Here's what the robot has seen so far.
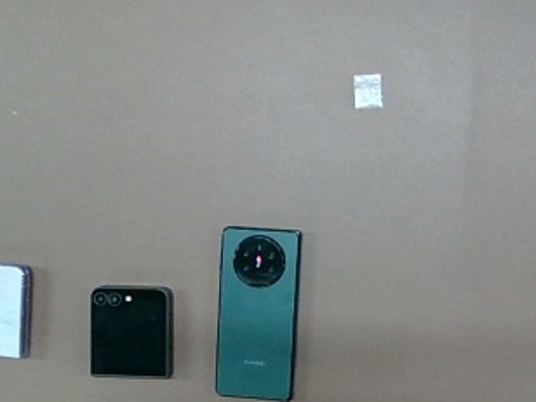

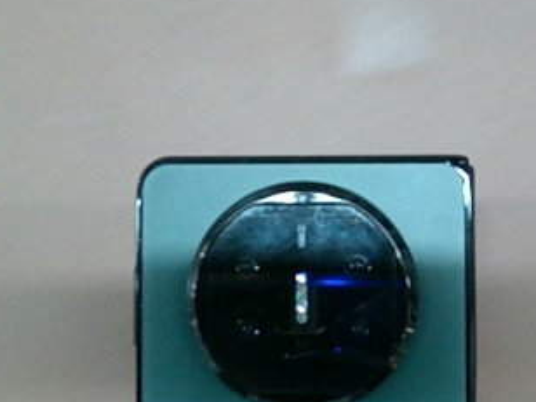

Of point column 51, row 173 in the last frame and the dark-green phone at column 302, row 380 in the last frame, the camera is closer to the dark-green phone at column 302, row 380 in the last frame.
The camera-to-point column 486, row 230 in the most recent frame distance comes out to 7.8 inches.
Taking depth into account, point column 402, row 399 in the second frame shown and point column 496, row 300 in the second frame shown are 3.1 inches apart.
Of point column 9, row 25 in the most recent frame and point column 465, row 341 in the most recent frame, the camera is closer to point column 465, row 341 in the most recent frame.
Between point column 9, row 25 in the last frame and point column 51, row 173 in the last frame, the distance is 1.8 inches.
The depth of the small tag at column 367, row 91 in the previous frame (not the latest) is 23.6 inches.
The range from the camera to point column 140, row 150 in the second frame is 8.2 inches.
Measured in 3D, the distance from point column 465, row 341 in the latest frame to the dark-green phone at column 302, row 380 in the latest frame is 1.3 inches.
